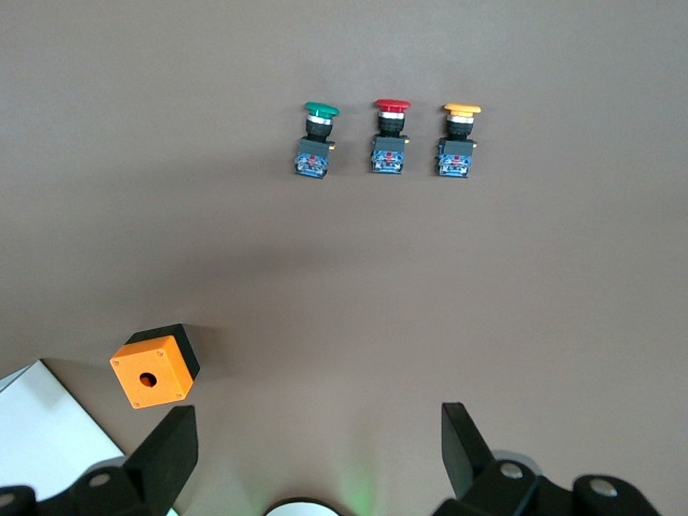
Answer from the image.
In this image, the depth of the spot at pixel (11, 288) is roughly 538 millimetres.
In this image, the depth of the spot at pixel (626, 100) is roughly 462 millimetres.
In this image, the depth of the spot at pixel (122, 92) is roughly 457 millimetres.
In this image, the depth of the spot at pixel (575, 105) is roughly 464 millimetres.
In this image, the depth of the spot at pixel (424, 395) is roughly 601 millimetres.
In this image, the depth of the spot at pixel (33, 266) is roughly 528 millimetres.
